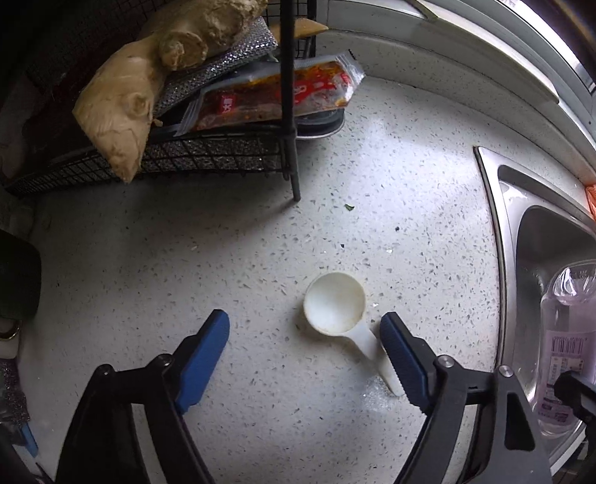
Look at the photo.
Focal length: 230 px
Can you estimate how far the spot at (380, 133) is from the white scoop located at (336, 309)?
~13.0 cm
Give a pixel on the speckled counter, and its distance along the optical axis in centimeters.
(186, 254), 12.9 cm
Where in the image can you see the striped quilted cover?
No striped quilted cover in view, so I can't say.
